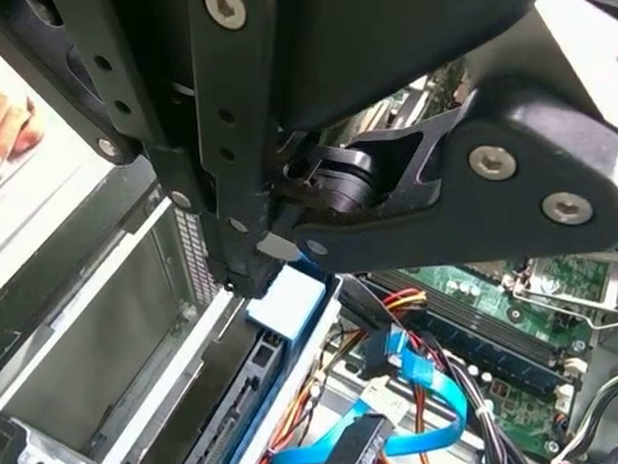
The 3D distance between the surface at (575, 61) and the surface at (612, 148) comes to 12 millimetres.
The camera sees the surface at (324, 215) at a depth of 109 millimetres.
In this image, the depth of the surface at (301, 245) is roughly 117 millimetres.
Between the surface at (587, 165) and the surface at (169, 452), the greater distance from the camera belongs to the surface at (169, 452).
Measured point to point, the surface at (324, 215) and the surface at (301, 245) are 11 millimetres apart.
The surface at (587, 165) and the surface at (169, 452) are 156 millimetres apart.
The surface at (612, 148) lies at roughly 69 millimetres from the camera.
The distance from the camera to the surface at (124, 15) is 73 millimetres.
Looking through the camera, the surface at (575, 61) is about 67 millimetres away.
